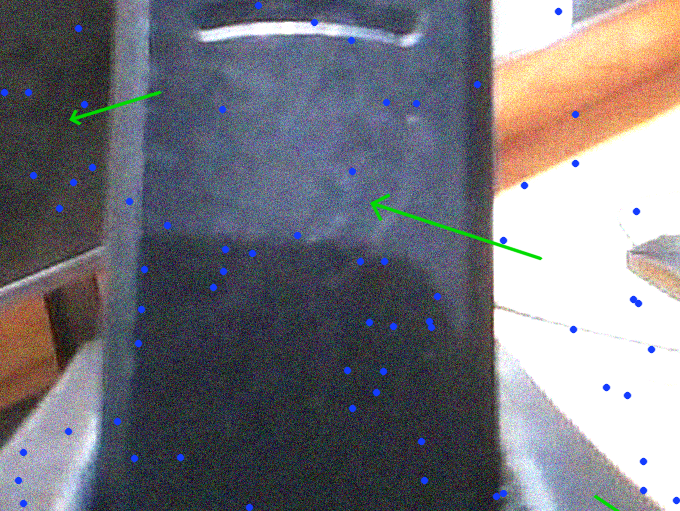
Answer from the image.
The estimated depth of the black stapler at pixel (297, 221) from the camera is 9.0 centimetres.
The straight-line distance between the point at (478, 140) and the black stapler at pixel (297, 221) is 1.6 centimetres.
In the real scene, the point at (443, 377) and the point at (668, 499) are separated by 64.6 centimetres, point to point.
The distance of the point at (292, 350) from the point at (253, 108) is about 1.8 centimetres.
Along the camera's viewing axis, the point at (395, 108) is 9.2 centimetres out.
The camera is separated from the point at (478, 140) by 9.3 centimetres.
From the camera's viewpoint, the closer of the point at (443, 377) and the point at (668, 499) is the point at (443, 377).
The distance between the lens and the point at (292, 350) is 8.8 centimetres.
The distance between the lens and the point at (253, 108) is 9.1 centimetres.
